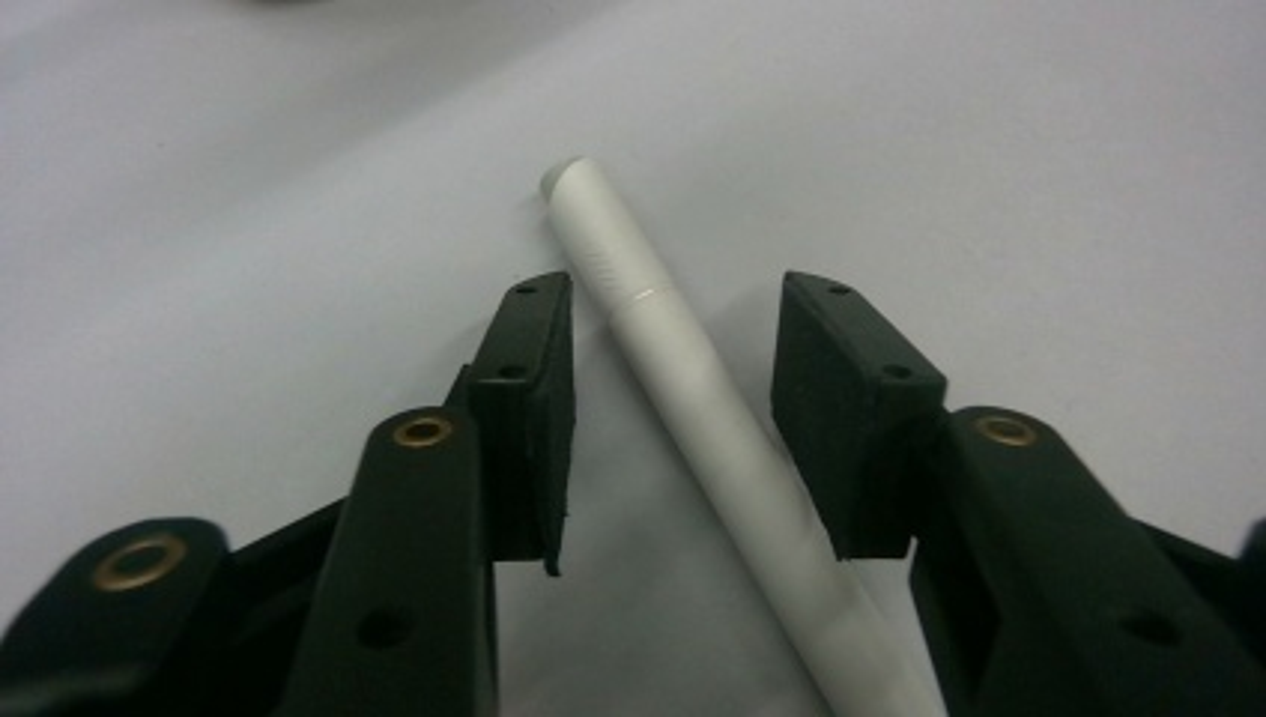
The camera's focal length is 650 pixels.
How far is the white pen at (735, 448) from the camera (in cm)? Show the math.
Physical size ≈ 1.2 cm
Edges: (693, 474), (762, 432)
Size in pixels = √((762 − 693)² + (474 − 432)²) = 81 px
Distance = focal length × physical size / size in pixels = 650 × 1.2 / 81 = 9.6 cm
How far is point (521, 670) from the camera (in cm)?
9.6
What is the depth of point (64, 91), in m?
0.129
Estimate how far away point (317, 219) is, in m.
0.120
